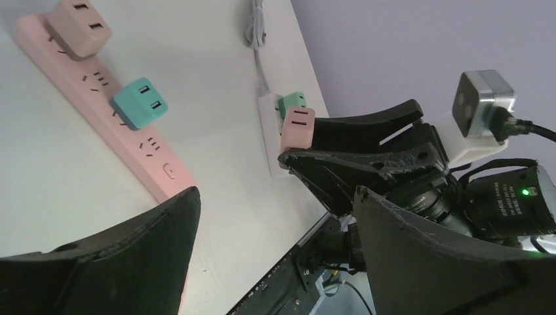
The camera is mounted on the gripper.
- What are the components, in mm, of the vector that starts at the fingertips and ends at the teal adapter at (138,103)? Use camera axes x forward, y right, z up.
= (123, -136, 72)
